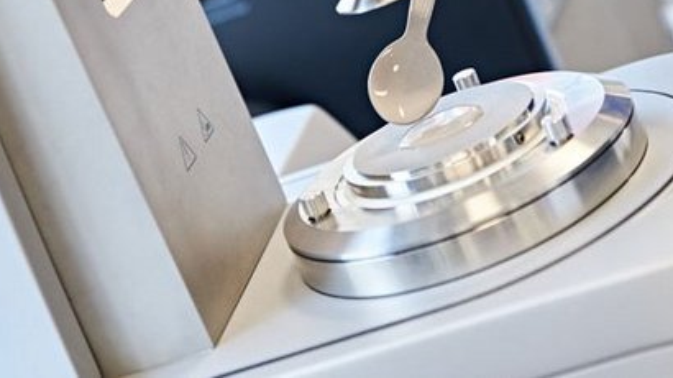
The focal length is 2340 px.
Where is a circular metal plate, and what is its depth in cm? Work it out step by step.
Location: (465, 184)
Edge pixels: (294, 253), (632, 112)
Span in pixels = sqrt((632 - 294)**2 + (253 - 112)**2) = 366 px
True span ~ 12.1 cm
Depth = focal length * true span / span in pixels = 2340 * 12.1 / 366 = 77.4 cm
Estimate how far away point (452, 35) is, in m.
1.237
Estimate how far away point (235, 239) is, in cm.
83.5
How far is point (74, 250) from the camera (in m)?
0.782
